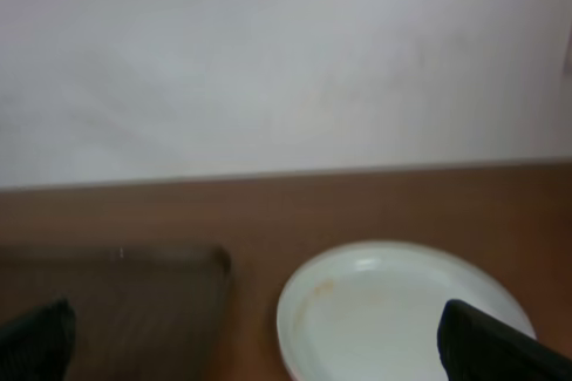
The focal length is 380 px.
To be level with the dark tray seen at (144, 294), the gripper must still advance 243 millimetres.
Moving straight along its axis, the tool tip reaches the level of the plate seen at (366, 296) after 201 millimetres.
Compared with the jaws, the plate is off to the right.
To grasp the dark tray, the jaws have to slide left.
